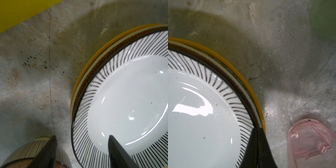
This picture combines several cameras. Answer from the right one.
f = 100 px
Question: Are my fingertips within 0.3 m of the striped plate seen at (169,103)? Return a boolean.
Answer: True

